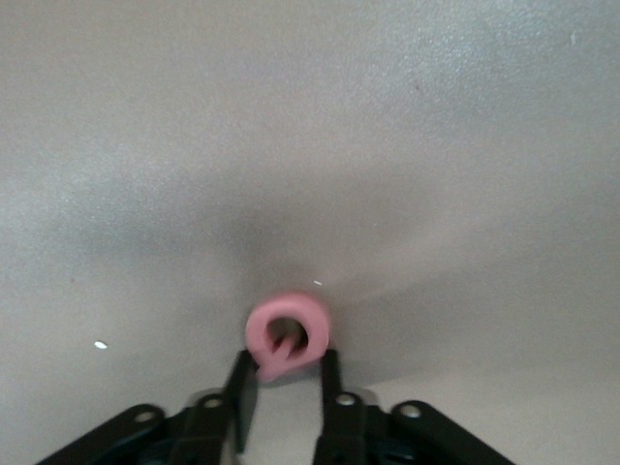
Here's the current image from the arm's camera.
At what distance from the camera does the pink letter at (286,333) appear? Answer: 6.0 inches
